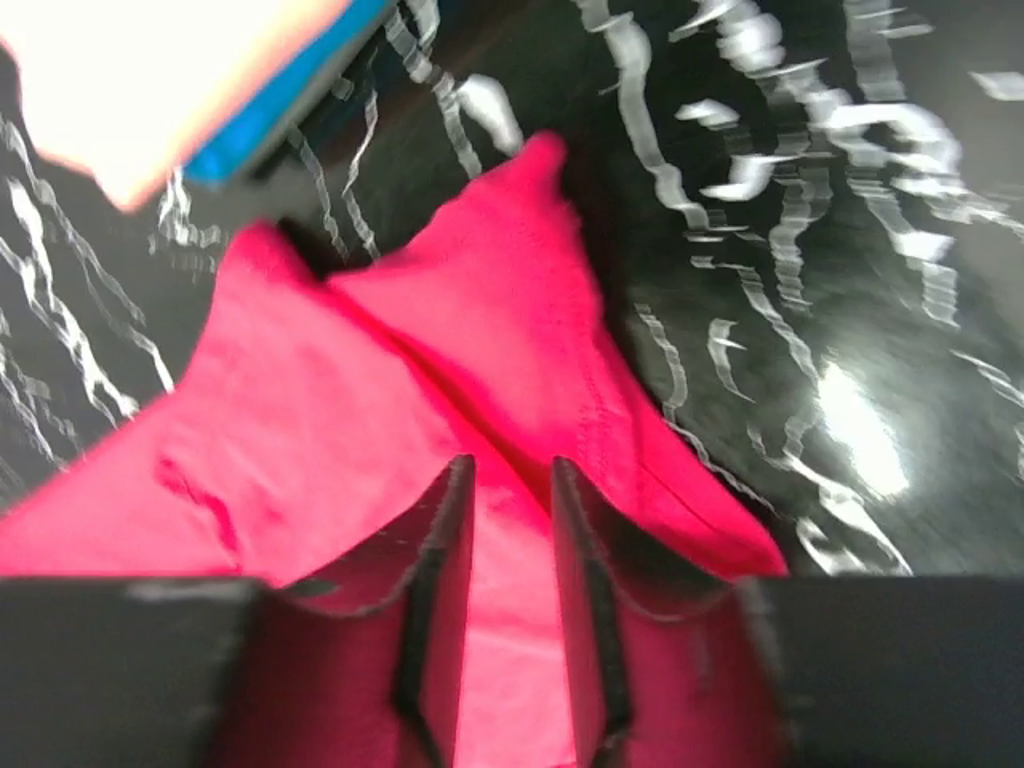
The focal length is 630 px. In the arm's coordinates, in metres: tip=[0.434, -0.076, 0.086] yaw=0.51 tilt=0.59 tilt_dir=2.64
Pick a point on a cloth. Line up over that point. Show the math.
Cloth: pixel (328, 396)
Where the gripper would land: (578, 381)
Offset right in the image ≈ -0.098 m
Offset up in the image ≈ -0.016 m
Image right, in the arm's axes = (cos(yaw), sin(yaw)) = (cos(0.51), sin(0.51)) = (0.873, 0.488)
Image up, in the arm's axes = (-sin(yaw), cos(yaw)) = (-0.488, 0.873)
Move = offset right × image right + offset up × image up = -0.098 × (0.873, 0.488) + (-0.016) × (-0.488, 0.873) = (-0.078, -0.062) m
Goal = tip + move = (0.434, -0.076) + (-0.078, -0.062) = (0.356, -0.138) m
Length of the move = √((-0.078)² + (-0.062)²) = 0.100 m
Lined up before moving (within 0.02 m)? 0.100 ≥ 0.02, so no
